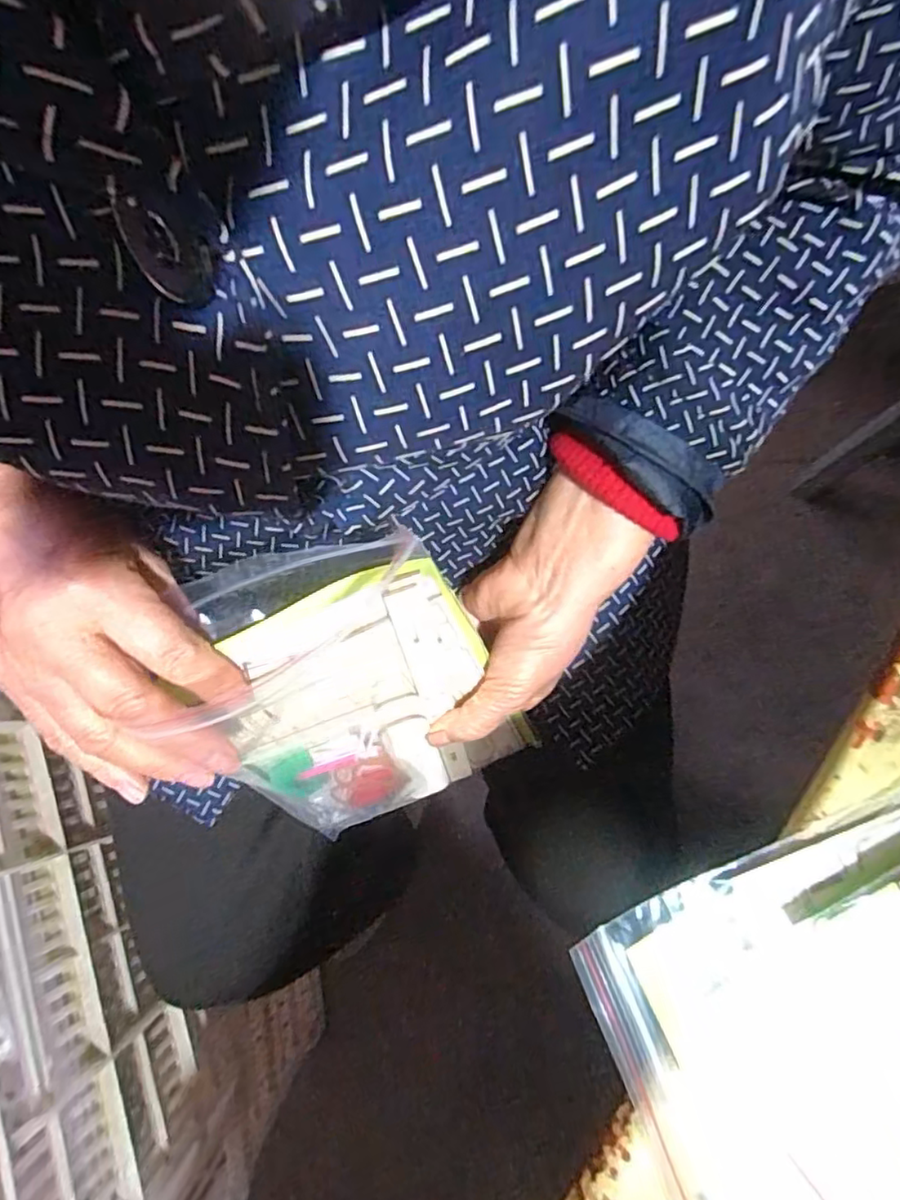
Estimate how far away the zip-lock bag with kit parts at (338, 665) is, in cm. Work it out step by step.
Edge pixels: (183, 729), (455, 592)
True size: about 15.9 cm
Size in the image = sqrt((455 - 183)^2 + (729 - 592)^2) = 305 px
Focal length: about 640 px
Distance = focal length * true size / size in the image = 640 * 15.9 / 305 = 33.4 cm
